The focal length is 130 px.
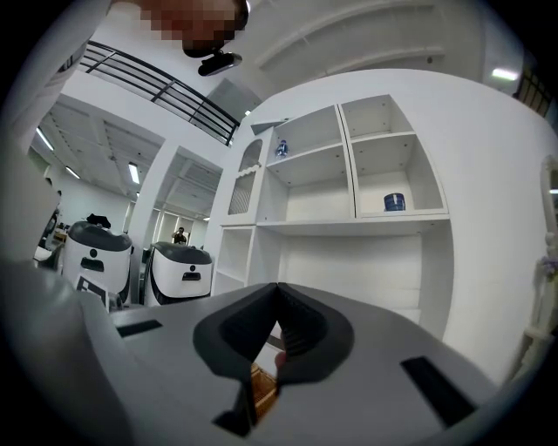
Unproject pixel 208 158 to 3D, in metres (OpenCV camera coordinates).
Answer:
(-1.134, -1.014, 1.844)

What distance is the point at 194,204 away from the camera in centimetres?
449.3

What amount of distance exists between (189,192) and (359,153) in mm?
4167

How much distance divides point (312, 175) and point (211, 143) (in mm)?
2061

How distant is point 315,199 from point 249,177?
0.38 meters

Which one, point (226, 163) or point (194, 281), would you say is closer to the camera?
point (194, 281)

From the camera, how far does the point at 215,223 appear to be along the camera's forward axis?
152.2cm

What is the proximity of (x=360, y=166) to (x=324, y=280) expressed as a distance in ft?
1.88

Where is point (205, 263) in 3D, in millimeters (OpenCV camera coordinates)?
(-667, 381, 1062)

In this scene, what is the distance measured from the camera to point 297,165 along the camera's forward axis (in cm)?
61.3

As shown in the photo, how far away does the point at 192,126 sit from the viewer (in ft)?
5.20

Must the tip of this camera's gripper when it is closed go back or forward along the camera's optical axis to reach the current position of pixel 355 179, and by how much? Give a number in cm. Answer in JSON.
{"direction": "forward", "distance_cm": 28.1}

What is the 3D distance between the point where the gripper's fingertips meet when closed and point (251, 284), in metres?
0.49

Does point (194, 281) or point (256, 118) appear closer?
point (194, 281)

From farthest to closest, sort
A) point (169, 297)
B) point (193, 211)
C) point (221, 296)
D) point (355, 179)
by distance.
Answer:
point (193, 211) > point (169, 297) > point (355, 179) > point (221, 296)

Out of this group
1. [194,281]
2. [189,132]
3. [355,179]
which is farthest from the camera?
[189,132]

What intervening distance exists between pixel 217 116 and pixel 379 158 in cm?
302.8

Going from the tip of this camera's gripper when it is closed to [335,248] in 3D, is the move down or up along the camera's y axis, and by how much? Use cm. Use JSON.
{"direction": "down", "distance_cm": 8.4}

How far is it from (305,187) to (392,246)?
0.55 meters

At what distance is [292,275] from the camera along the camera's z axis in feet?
2.35

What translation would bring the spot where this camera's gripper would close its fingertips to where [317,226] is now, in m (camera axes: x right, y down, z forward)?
(0.141, -0.036, 0.345)

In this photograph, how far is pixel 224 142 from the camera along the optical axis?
220.5 cm

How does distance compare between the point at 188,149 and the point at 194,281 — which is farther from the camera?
the point at 188,149

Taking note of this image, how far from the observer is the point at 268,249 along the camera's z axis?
2.090 feet

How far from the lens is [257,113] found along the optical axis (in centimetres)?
182.3

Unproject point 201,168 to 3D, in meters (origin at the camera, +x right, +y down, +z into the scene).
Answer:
(-1.455, -0.988, 2.161)

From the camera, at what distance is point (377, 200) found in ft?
1.73
